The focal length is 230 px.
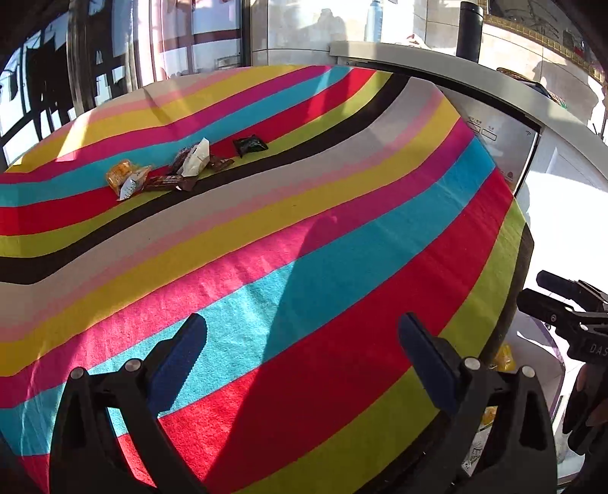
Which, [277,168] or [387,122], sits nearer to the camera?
[277,168]

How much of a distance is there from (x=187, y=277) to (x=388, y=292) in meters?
0.178

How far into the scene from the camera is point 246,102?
0.425 metres

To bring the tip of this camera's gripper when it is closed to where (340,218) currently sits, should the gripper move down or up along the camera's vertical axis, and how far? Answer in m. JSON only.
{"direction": "up", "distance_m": 0.069}

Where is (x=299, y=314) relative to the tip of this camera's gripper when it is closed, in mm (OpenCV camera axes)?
(-3, 14, 42)

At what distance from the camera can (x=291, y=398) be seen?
0.421 feet

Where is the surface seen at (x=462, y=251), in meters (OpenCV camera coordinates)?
(0.182, 0.002, 0.223)

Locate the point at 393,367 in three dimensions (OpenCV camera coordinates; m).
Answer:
(0.064, 0.083, 0.141)

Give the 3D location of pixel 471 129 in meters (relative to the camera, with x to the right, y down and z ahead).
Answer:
(0.322, -0.230, 0.318)

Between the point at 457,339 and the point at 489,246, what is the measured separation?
0.159 metres

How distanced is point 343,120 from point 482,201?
29.8 centimetres

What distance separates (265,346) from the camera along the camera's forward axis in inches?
6.04

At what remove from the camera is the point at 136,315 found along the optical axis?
160mm

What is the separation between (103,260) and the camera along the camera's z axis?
0.662 ft

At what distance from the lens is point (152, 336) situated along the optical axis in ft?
0.491

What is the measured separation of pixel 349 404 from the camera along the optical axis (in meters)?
0.125

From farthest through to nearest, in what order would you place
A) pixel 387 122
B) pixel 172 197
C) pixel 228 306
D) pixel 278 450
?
pixel 387 122 > pixel 172 197 > pixel 228 306 > pixel 278 450

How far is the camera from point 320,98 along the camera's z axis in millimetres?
434

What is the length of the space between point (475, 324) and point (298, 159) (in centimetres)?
33.4

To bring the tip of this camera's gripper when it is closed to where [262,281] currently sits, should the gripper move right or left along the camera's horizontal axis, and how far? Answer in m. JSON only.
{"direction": "left", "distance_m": 0.034}

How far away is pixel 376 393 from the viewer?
12.9 centimetres

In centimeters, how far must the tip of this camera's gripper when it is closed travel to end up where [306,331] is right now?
4.1

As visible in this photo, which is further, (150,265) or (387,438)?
(150,265)

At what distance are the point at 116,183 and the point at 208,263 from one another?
266mm

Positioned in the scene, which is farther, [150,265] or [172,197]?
[172,197]

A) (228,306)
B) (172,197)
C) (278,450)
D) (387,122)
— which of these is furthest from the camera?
(387,122)

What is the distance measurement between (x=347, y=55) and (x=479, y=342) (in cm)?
74.7
